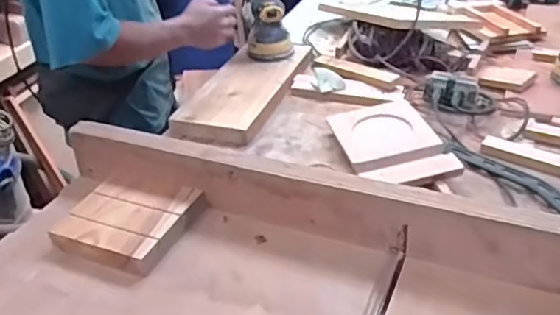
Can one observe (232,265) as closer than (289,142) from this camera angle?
Yes

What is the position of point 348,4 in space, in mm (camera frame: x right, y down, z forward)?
(209, -469, 1800)

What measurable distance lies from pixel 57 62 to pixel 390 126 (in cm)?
62.5

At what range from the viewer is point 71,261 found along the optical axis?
0.840 metres

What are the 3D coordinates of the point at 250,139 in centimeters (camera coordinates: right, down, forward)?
(-6.0, -3.6, 118.4)

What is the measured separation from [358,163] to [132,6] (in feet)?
1.826

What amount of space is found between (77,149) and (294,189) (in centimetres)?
41.7

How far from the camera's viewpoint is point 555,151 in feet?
3.600

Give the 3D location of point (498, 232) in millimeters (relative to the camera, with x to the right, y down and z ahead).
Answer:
(277, 96, 761)

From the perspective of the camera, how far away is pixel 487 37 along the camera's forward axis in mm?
1416

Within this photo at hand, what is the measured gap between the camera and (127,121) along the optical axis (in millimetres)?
1327

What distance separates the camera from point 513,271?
0.760 meters

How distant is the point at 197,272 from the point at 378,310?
0.247m

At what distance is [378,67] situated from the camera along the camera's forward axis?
53.45 inches

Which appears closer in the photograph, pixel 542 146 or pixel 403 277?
pixel 403 277

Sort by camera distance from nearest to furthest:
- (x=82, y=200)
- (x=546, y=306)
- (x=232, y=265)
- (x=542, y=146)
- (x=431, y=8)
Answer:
(x=546, y=306)
(x=232, y=265)
(x=82, y=200)
(x=542, y=146)
(x=431, y=8)

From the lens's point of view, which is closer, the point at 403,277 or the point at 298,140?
the point at 403,277

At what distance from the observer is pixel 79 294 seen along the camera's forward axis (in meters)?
0.790

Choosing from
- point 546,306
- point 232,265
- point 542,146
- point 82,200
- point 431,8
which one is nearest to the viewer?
point 546,306

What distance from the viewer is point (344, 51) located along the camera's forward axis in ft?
4.726

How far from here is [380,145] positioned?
1.078m

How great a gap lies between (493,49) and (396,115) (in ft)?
1.478

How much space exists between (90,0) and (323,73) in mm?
531
